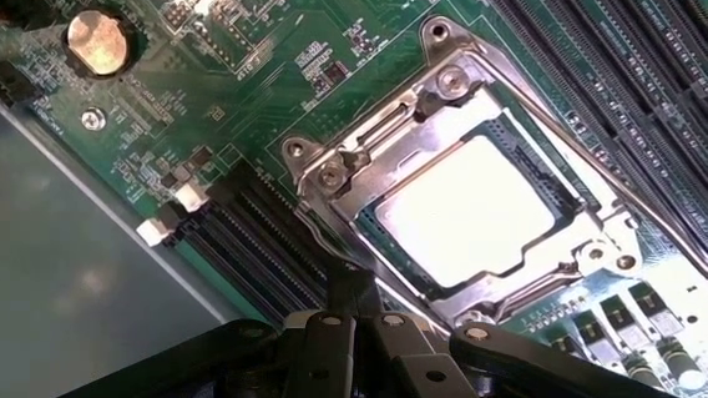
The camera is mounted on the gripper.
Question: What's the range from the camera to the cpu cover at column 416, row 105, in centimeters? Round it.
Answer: roughly 14 centimeters

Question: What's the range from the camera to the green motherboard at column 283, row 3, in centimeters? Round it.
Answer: roughly 14 centimeters

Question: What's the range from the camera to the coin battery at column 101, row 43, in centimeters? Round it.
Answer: roughly 15 centimeters

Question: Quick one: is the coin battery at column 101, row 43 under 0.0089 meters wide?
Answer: no

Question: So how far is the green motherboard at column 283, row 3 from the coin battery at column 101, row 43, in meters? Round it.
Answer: roughly 0.06 meters

